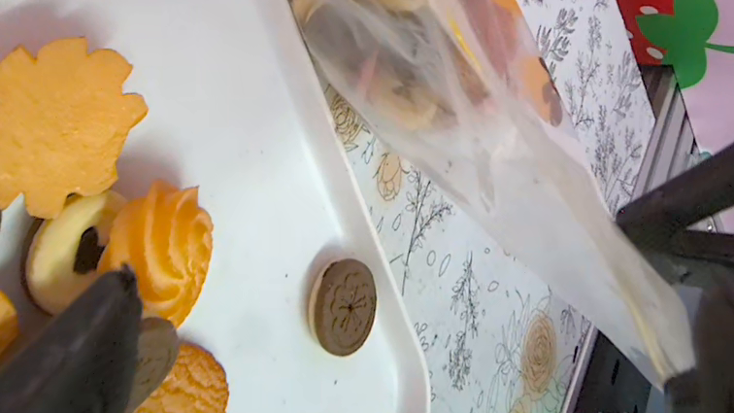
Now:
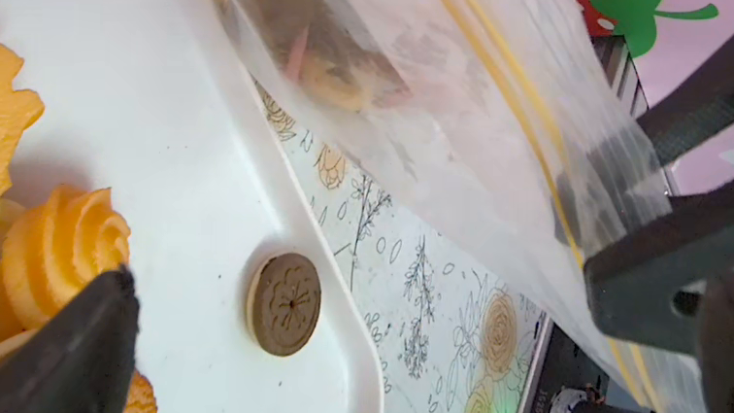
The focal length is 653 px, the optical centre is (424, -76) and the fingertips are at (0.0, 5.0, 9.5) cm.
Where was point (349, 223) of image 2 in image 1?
[402, 234]
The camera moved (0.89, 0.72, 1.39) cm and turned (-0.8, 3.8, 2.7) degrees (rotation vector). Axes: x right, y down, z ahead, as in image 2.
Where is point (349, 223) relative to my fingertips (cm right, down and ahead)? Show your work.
Same point in image 1: (402, 234)
Lens distortion: small
Without the rotation = (402, 234) rotated by (0.8, -3.8, -2.7) degrees = (373, 226)
Parallax in x = 373 - 349 = 24 px
Pixels from centre = 373 - 424 = -51 px
Depth = (focal length * move right - pixels from centre * move ahead) / parallax = (653 * 0.89 - (-51) * 1.39) / 24 = (581.17 - (-70.89)) / 24 = 652.06 / 24 = 27.2 cm
Right of the camera: about -3.1 cm
Down from the camera: about 11.6 cm
Offset = (right, down, depth) - fingertips = (-3.1, 11.6, 27.2) - (0.0, 5.0, 9.5) = (-3.1, 6.6, 17.7) cm
Would closing now pinch that exact spot? no
